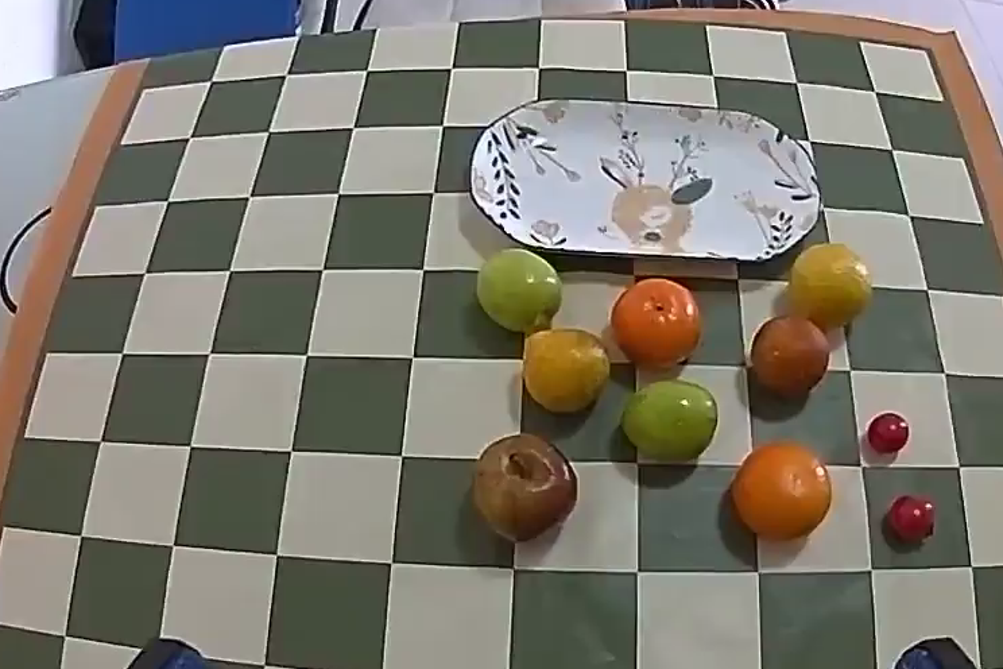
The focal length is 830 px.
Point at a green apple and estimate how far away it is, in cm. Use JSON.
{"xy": [515, 286], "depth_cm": 56.1}
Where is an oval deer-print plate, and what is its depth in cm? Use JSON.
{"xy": [576, 177], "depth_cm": 64.7}
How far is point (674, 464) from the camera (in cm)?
54.7
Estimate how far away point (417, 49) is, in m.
0.725
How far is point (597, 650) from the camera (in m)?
0.502
